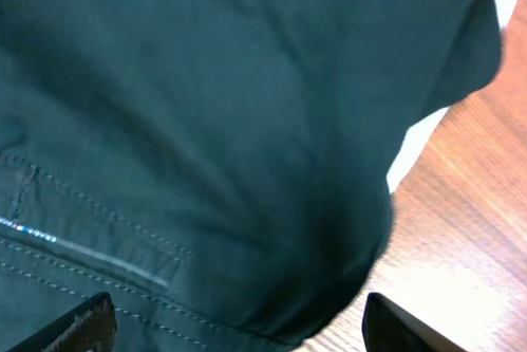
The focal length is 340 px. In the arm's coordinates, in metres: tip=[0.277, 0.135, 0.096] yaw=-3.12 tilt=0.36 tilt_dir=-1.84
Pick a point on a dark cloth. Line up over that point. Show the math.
Dark cloth: at (170, 130)
Going straight down, the gripper lands at: (221, 226)
Offset right in the picture ≈ -0.028 m
Offset up in the picture ≈ 0.055 m
Picture right, in the arm's axes = (cos(yaw), sin(yaw)) = (cos(-3.12), sin(-3.12)) = (-1.000, -0.022)
Picture up, in the arm's axes = (-sin(yaw), cos(yaw)) = (0.022, -1.000)
Move = offset right × picture right + offset up × picture up = -0.028 × (-1.000, -0.022) + 0.055 × (0.022, -1.000) = (0.029, -0.054) m
New position = tip + move = (0.277, 0.135) + (0.029, -0.054) = (0.306, 0.081) m
Distance to move = √(0.029² + (-0.054)²) = 0.061 m
Lined up to begin with (within 0.02 m)? 0.061 ≥ 0.02, so no
